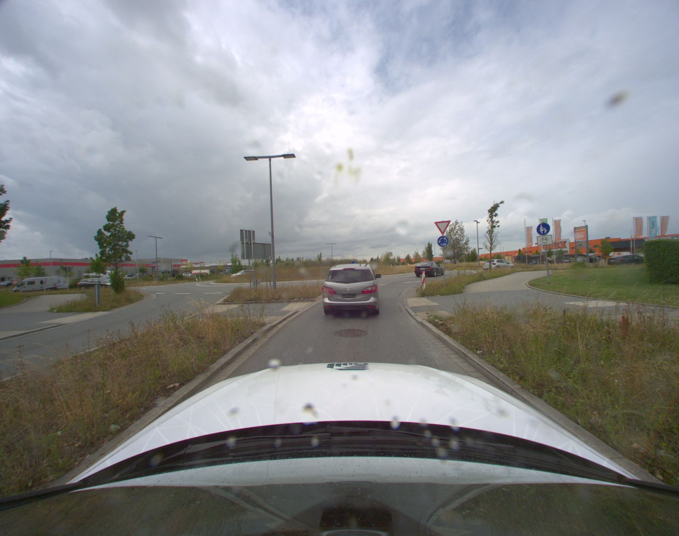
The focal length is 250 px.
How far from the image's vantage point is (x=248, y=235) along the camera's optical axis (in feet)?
44.2

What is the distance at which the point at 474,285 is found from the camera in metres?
13.8

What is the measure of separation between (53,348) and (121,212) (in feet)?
53.1

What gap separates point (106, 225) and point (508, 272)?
3012 cm

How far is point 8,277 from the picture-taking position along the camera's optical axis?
73.3 metres

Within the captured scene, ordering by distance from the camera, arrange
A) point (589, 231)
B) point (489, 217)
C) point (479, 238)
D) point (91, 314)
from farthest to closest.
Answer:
point (589, 231)
point (479, 238)
point (489, 217)
point (91, 314)

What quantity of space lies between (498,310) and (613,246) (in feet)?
240

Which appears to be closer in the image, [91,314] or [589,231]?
[91,314]

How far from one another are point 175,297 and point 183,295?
3.77 ft

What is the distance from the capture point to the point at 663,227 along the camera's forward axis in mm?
54080

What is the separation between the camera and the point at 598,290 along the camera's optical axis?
8909 millimetres

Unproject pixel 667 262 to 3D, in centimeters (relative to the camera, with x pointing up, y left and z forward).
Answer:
(14, -1211, 954)

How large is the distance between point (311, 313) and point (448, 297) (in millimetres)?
5809

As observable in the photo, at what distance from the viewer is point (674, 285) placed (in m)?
8.83

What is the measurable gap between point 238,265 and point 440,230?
5830 cm

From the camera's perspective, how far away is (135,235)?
18845 mm

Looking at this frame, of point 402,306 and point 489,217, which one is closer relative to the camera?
point 402,306

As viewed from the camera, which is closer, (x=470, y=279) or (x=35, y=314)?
(x=35, y=314)

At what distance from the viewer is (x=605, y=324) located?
3676 mm

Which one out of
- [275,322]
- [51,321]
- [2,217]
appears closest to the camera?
[275,322]

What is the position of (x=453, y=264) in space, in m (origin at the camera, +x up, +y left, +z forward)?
(0.30, -21.21, 49.34)

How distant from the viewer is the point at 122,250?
18.5m

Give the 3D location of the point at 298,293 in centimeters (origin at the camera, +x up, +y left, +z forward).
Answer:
(-119, 208, 1152)
